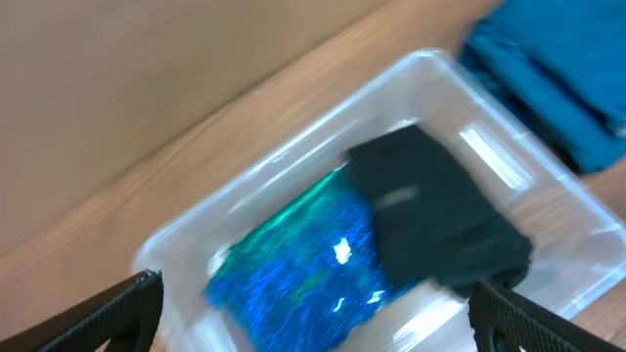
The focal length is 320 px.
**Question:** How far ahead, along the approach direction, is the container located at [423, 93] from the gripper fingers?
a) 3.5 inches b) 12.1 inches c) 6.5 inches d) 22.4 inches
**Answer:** b

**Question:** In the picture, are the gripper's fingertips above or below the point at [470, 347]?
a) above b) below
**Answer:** a

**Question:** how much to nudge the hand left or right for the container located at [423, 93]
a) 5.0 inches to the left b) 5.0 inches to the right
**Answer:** b

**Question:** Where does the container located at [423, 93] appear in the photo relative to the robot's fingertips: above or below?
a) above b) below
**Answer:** a

